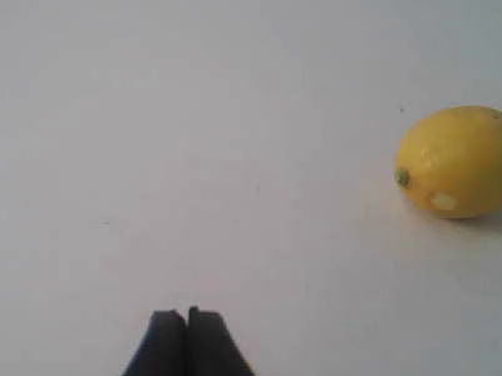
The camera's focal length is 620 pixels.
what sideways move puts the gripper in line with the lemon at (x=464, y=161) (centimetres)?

My estimate is 13.0 centimetres right.

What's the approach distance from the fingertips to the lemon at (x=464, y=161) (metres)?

That'd be 0.172 metres.

